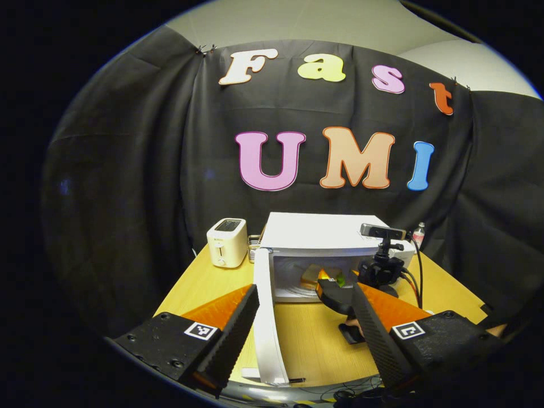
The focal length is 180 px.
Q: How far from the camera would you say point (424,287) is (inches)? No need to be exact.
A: The camera is 15 in from point (424,287).
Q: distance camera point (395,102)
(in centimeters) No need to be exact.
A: The camera is 58 cm from point (395,102).
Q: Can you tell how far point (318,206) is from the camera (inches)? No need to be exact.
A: 30 in.
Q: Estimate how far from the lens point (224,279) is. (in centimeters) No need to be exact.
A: Its depth is about 57 cm.
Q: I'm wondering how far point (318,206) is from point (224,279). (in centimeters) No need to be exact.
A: About 51 cm, straight-line.
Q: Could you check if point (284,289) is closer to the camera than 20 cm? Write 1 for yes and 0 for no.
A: 0
